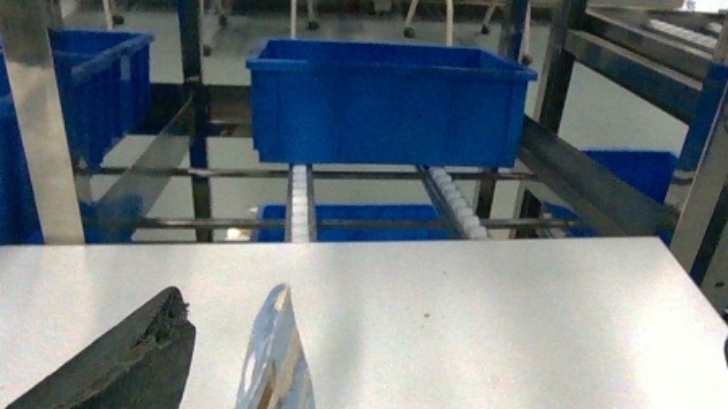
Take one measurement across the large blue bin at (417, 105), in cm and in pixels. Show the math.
Physical span ~ 44.4 cm
Opposite edges: (253, 99), (523, 109)
Span in pixels = sqrt((523 - 253)**2 + (109 - 99)**2) = 270 px
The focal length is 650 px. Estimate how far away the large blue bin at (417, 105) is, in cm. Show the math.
Depth = focal length * physical span / span in pixels = 650 * 44.4 / 270 = 106.9 cm
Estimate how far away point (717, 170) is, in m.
0.68
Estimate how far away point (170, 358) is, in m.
0.10
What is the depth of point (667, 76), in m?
0.92
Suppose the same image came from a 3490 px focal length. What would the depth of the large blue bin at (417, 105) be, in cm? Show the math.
Depth = focal length * physical span / span in pixels = 3490 * 44.4 / 270 = 573.9 cm
